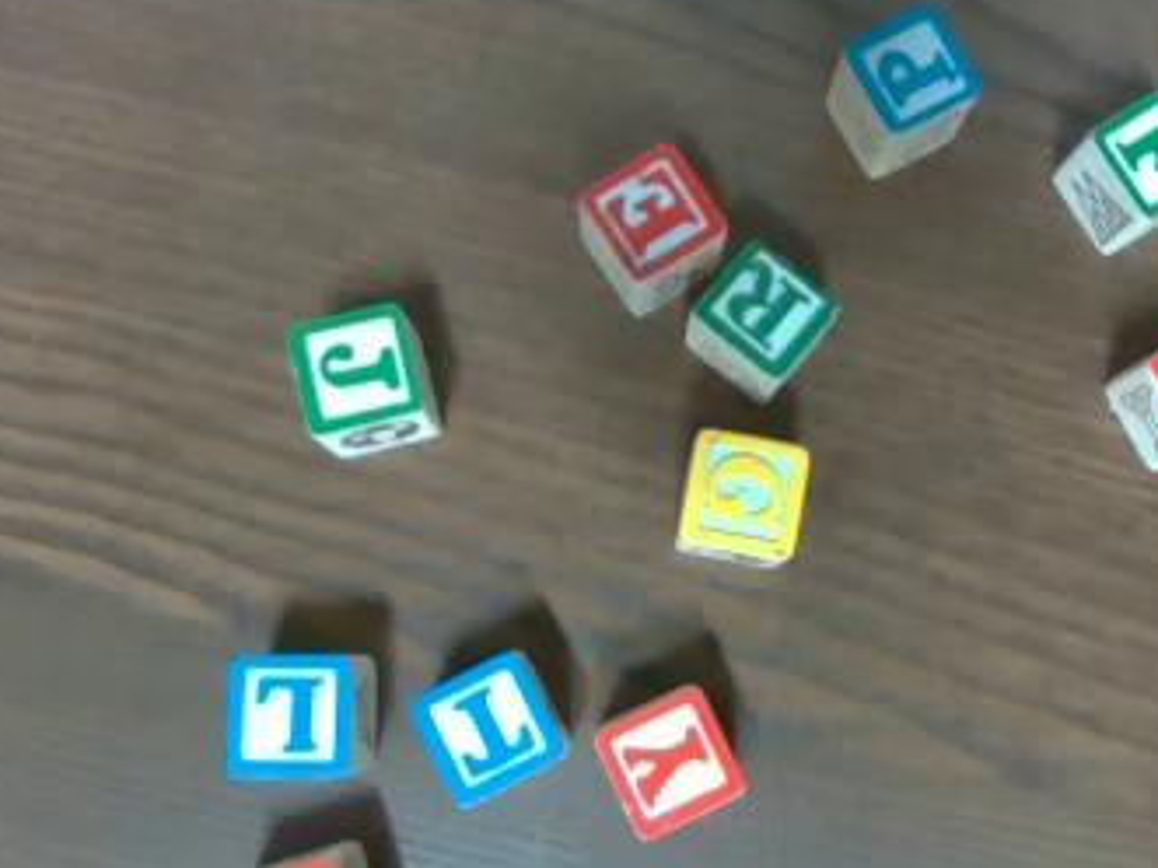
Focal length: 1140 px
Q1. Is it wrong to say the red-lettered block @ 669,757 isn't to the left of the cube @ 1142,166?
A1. yes

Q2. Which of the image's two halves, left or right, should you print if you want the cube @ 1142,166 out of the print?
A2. left

